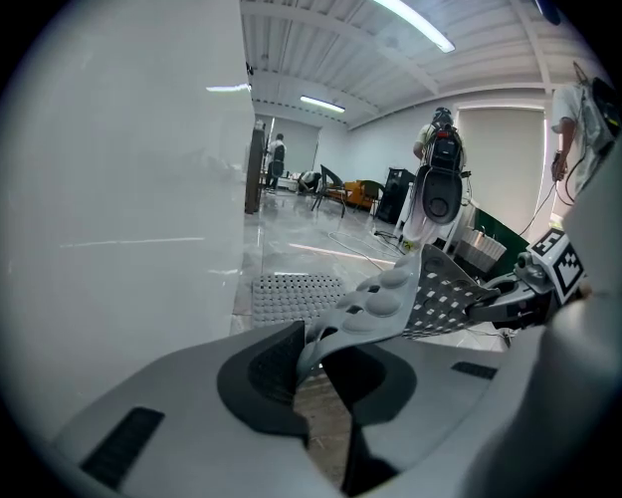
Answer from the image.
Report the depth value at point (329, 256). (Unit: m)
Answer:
About 0.83 metres.
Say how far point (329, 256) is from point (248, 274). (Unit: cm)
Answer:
44 centimetres
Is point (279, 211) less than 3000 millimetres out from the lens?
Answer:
yep
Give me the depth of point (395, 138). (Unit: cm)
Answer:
259 centimetres or so.
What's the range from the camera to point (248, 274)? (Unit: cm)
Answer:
Roughly 55 centimetres from the viewpoint.
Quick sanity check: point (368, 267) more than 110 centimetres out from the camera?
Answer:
nope
